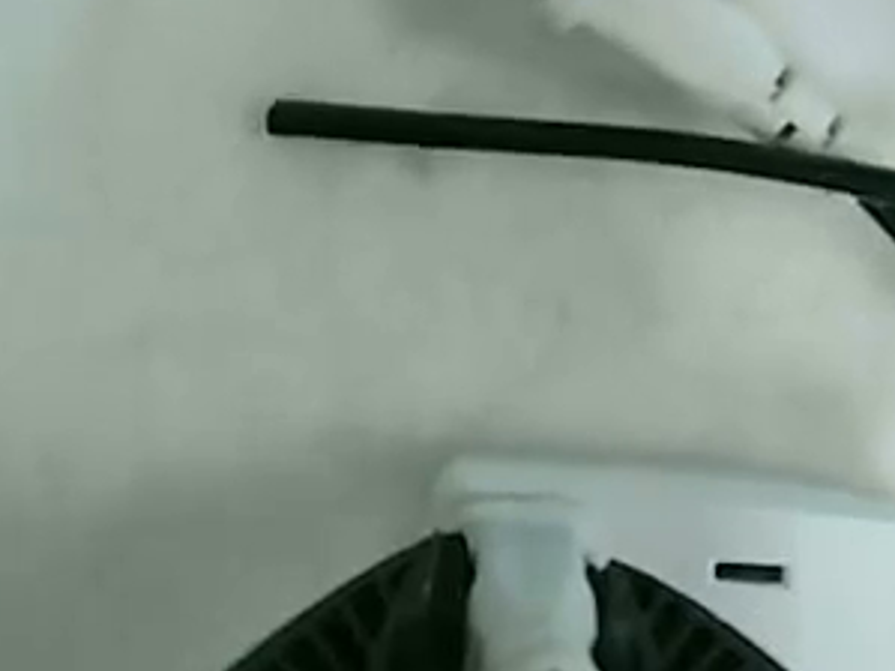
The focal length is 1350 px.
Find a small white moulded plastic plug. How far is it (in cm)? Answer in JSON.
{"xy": [522, 666], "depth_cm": 11.9}
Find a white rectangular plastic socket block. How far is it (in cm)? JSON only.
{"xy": [758, 567], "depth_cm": 15.8}
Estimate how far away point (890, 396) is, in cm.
16.5
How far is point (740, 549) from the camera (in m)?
0.16
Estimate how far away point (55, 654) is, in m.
0.16
